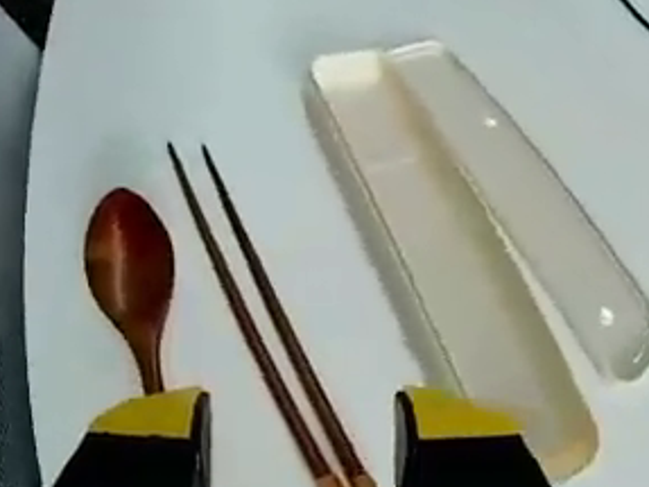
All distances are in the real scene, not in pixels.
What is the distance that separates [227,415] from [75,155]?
0.15 m

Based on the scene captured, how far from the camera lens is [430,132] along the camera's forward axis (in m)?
0.25

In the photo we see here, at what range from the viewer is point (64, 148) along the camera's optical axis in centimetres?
22.6

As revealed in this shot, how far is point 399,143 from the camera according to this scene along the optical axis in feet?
0.82

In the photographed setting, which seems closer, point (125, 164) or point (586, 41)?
point (125, 164)

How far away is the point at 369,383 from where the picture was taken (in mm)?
193

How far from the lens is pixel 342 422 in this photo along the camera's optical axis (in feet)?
0.60

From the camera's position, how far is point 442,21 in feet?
1.05

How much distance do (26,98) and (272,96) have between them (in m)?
0.16

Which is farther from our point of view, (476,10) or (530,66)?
(476,10)

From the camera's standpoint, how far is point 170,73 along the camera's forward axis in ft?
0.85

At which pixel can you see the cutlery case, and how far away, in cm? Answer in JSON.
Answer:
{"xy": [485, 245], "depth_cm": 22.2}

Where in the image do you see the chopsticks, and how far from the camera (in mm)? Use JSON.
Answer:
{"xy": [283, 345], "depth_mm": 196}

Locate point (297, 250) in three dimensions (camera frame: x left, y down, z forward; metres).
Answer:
(0.012, 0.003, 0.218)

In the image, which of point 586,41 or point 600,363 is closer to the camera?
point 600,363

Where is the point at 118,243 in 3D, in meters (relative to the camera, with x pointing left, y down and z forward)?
(0.087, 0.002, 0.191)

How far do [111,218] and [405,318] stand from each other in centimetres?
13.6

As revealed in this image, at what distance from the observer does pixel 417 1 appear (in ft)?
1.08

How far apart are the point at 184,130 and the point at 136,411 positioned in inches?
7.09
